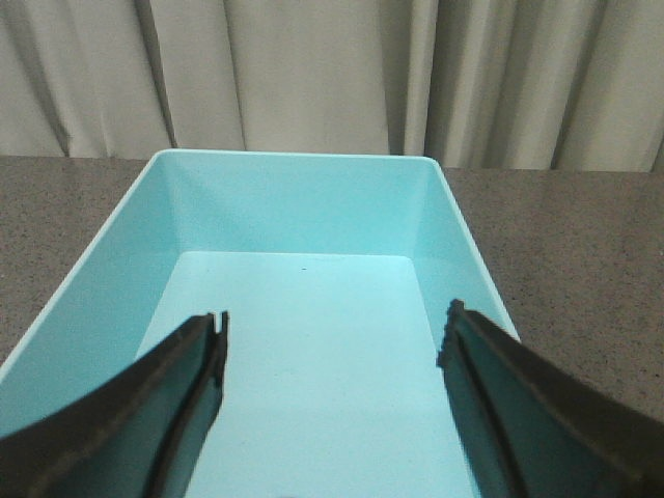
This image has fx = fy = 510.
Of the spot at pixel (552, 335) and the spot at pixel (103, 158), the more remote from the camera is the spot at pixel (103, 158).
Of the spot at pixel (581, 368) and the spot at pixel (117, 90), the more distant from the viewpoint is the spot at pixel (117, 90).
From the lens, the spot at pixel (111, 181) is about 23.7 inches away.
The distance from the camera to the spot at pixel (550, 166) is 27.4 inches.
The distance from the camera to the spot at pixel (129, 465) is 2.9 inches.
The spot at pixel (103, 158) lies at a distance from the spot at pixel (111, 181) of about 3.0 inches.
